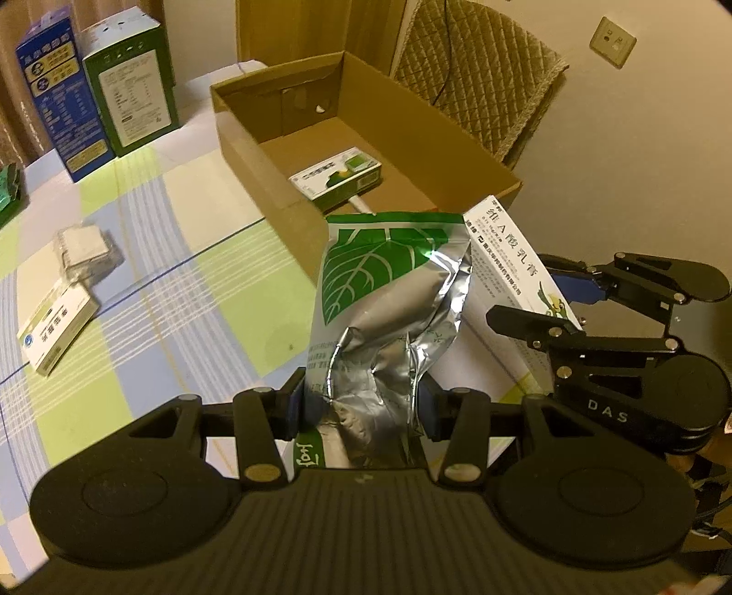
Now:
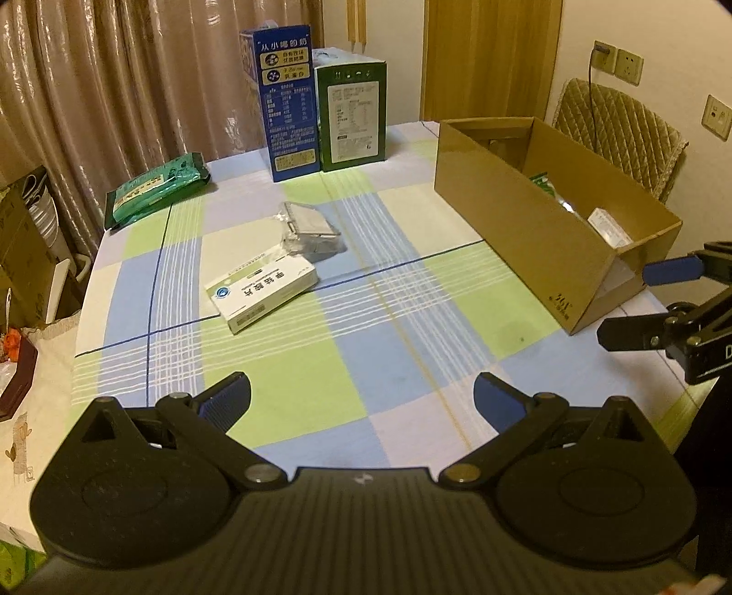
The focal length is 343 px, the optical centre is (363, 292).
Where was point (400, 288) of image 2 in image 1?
[169, 299]
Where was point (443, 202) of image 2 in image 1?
[230, 172]
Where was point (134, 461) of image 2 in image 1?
on the gripper
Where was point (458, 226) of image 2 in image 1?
[241, 203]
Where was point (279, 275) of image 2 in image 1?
[64, 312]
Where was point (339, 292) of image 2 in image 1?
[117, 314]
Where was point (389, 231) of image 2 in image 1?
[165, 226]
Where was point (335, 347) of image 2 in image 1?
[116, 378]
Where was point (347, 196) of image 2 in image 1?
[134, 187]
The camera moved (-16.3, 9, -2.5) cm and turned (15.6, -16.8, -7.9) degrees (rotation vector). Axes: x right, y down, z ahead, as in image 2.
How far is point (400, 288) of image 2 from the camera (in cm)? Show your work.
Match in image 1: (169, 299)
Lens distortion: too large to triangulate
Depth ≈ 40.7 cm
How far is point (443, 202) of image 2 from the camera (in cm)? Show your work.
Match in image 1: (230, 172)
Lens distortion: too large to triangulate
Depth ≈ 53.1 cm
